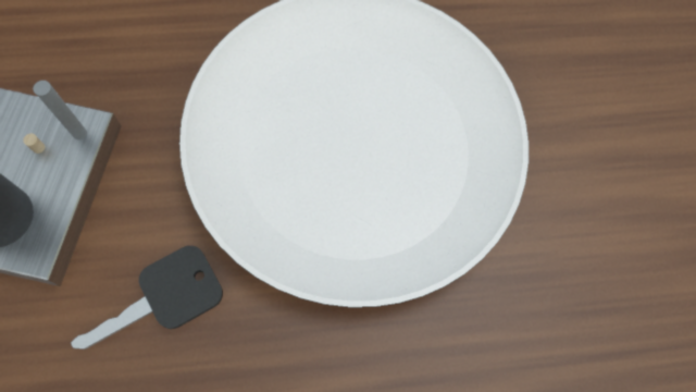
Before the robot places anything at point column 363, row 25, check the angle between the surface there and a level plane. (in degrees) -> 31
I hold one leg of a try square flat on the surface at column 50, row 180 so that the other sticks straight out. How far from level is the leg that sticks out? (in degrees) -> 90
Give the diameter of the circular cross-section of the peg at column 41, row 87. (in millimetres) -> 6
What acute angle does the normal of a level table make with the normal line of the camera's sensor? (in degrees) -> 20
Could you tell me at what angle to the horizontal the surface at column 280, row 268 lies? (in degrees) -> 36
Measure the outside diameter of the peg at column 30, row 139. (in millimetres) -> 5
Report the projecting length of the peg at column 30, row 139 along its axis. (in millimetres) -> 7
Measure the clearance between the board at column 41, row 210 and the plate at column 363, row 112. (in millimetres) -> 29
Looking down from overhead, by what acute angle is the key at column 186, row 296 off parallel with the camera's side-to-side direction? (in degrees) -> 31
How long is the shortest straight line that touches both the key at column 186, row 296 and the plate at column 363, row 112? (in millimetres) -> 12
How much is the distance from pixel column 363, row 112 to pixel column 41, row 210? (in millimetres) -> 131
